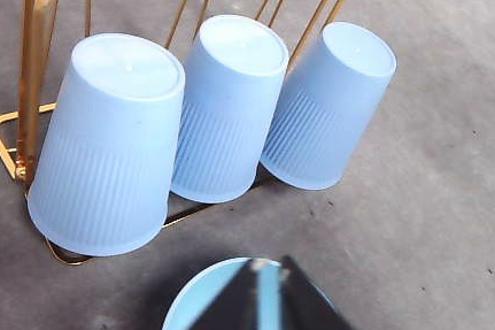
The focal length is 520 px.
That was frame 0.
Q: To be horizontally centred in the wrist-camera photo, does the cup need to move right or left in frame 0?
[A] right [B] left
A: [A] right
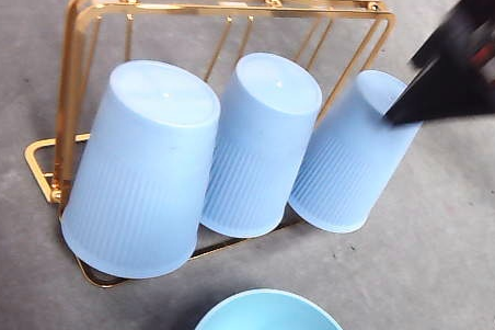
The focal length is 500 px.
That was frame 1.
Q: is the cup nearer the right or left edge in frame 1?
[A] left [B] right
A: [A] left
